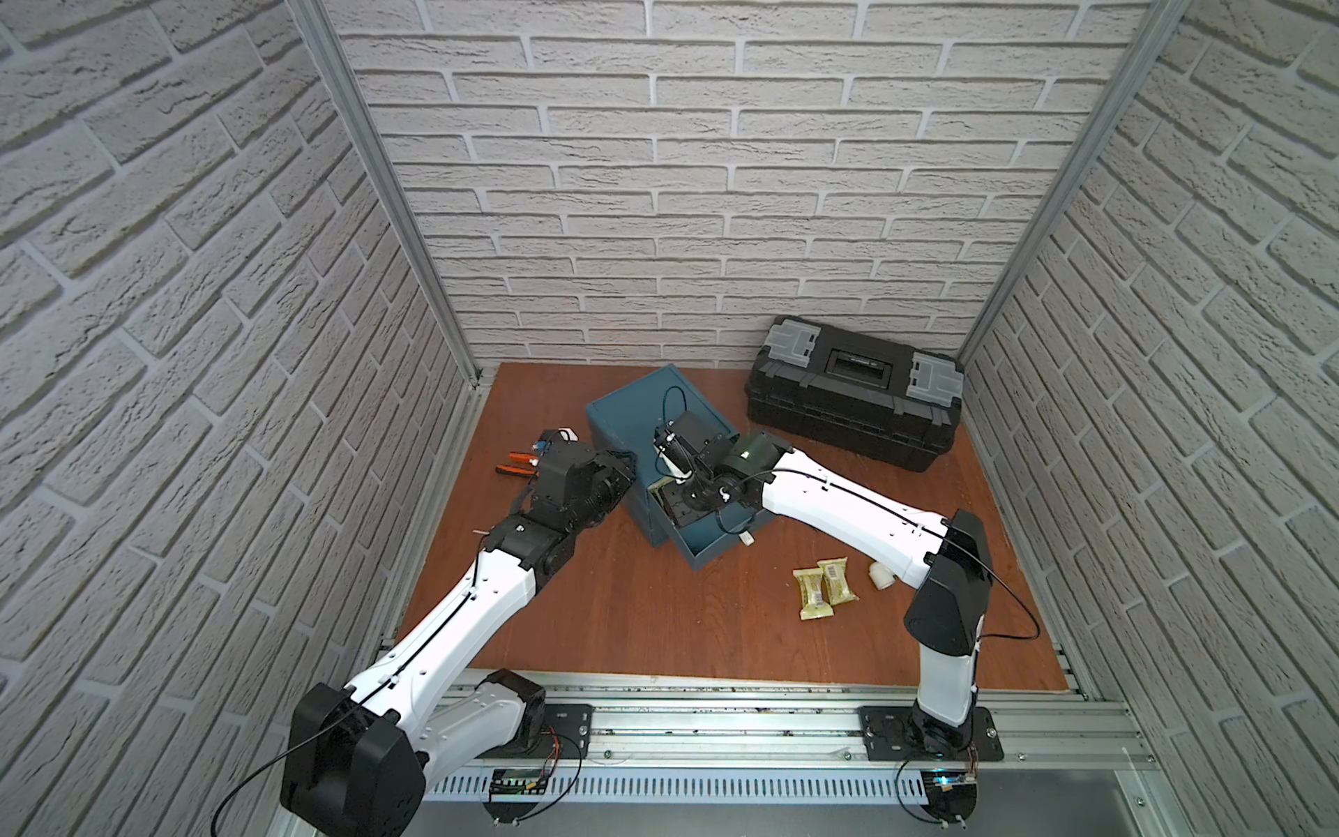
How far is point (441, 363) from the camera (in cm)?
114.2
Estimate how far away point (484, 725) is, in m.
0.573
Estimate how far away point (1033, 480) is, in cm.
98.8
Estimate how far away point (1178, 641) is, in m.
0.693
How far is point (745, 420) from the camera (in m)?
1.147
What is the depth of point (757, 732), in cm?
77.3
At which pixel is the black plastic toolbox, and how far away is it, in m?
(862, 393), 0.970 m
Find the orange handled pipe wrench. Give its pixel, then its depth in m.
(529, 461), 0.589 m
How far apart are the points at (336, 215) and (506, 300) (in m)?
0.365
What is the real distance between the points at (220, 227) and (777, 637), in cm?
94.1
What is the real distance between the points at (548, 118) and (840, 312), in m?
0.698
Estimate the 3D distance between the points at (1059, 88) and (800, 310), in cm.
54.6
